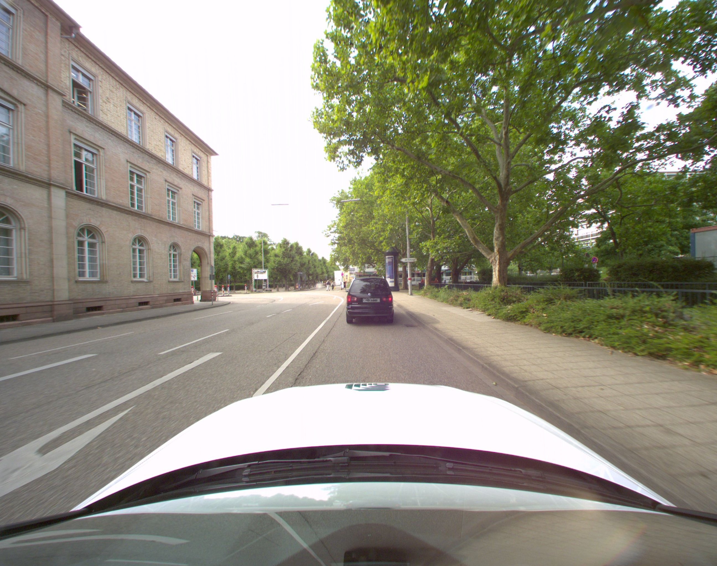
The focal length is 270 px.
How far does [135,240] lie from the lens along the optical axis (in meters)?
16.6

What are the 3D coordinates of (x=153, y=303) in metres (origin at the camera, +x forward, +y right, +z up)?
(17.30, -13.55, -1.44)

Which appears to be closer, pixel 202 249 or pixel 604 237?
pixel 202 249

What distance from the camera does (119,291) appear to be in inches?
591

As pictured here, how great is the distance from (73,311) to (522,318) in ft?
60.5

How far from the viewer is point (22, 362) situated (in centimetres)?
538

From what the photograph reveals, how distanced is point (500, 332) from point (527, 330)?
71cm

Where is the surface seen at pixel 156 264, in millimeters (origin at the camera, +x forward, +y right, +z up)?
(17775, -13696, 1089)

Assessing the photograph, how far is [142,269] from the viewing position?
17179 mm

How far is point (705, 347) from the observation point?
12.4 ft

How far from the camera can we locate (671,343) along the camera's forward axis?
13.5ft

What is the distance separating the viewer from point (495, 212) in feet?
34.6

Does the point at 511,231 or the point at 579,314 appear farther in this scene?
the point at 511,231

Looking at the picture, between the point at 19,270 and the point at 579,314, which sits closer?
the point at 579,314

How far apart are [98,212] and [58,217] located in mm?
2386

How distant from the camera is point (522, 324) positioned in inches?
302

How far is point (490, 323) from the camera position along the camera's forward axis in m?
8.11

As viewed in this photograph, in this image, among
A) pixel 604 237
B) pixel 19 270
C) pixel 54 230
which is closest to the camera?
pixel 19 270

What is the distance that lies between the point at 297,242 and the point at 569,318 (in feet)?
178

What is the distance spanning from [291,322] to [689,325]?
10046 mm

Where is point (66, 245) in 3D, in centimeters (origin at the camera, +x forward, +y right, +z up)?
(1202, -1330, 160)

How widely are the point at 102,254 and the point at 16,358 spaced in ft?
36.0

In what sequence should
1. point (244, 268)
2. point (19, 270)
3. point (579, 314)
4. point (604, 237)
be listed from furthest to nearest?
point (244, 268) → point (604, 237) → point (19, 270) → point (579, 314)
